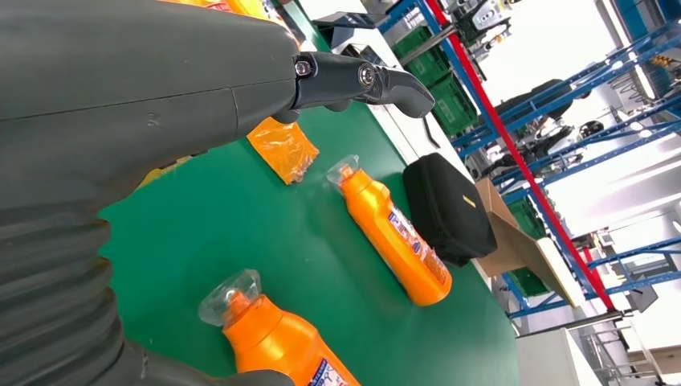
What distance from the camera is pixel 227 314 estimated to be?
28.1cm

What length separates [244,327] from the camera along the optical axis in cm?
27.5
